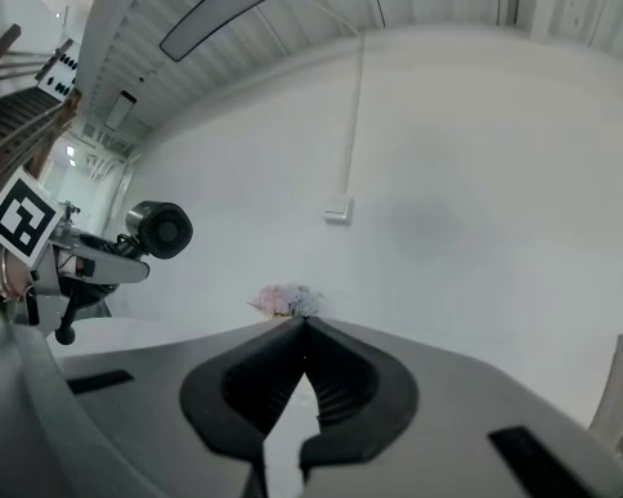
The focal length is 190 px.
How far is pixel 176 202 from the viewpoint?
119.8cm

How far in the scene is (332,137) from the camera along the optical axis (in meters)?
0.709

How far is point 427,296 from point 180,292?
1143mm

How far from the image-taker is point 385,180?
23.01 inches

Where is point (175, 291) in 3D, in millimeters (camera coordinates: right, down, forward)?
(-777, 262, 985)

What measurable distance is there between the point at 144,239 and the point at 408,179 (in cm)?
65.8

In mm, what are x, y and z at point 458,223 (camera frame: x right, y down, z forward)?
(416, -63, 469)

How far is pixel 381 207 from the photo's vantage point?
576 millimetres

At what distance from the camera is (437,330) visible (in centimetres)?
45.2

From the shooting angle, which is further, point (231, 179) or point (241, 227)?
point (231, 179)

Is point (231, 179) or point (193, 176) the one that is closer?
point (231, 179)

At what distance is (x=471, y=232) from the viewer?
449mm

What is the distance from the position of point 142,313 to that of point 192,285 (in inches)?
29.91

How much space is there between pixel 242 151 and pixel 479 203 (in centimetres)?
109.9

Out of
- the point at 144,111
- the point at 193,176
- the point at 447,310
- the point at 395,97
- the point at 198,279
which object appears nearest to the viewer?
the point at 447,310

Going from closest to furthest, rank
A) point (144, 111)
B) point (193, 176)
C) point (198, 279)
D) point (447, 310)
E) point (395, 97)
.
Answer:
point (447, 310)
point (395, 97)
point (198, 279)
point (193, 176)
point (144, 111)

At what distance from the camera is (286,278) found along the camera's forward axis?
67.8 cm

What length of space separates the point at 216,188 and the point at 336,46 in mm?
1178

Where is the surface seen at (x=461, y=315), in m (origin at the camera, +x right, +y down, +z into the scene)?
(0.389, 0.184, 0.430)

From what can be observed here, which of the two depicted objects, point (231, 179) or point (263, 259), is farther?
point (231, 179)

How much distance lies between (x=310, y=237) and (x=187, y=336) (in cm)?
83.4

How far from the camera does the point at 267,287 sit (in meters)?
0.582

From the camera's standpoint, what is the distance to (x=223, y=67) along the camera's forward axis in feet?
3.976
